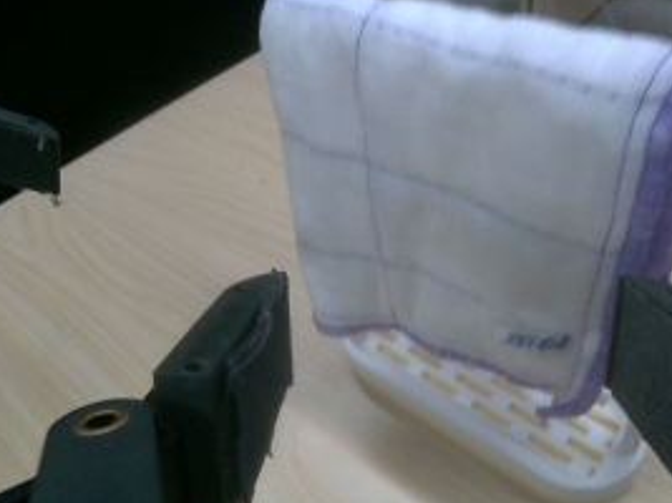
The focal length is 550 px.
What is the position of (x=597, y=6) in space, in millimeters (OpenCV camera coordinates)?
(876, -823, 1764)

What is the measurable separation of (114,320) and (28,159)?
0.202m

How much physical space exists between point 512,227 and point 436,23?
0.061m

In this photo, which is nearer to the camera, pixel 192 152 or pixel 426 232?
pixel 426 232

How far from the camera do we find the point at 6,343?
38.7 centimetres

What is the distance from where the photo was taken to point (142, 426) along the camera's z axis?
65mm

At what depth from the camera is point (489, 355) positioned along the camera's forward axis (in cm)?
20.2

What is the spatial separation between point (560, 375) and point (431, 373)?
0.106 meters

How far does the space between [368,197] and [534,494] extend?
6.17 inches

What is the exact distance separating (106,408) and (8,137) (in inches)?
6.27

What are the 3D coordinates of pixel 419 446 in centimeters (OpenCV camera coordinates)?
(4.2, 9.9, 27.0)

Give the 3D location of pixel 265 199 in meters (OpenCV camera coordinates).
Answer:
(-0.053, -0.040, 0.437)

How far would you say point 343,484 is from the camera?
0.266 m

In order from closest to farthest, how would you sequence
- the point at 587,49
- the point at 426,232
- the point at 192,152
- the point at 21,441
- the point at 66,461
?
the point at 66,461
the point at 587,49
the point at 426,232
the point at 21,441
the point at 192,152

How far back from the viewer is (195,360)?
7.1cm

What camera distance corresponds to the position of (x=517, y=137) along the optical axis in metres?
0.140

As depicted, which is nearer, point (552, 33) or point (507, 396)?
point (552, 33)

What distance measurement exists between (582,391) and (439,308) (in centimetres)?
6.0

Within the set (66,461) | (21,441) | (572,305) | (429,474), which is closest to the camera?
(66,461)

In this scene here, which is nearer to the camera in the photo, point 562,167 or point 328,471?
point 562,167

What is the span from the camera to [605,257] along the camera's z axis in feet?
0.472

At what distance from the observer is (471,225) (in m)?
0.169

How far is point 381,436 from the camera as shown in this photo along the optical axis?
279mm
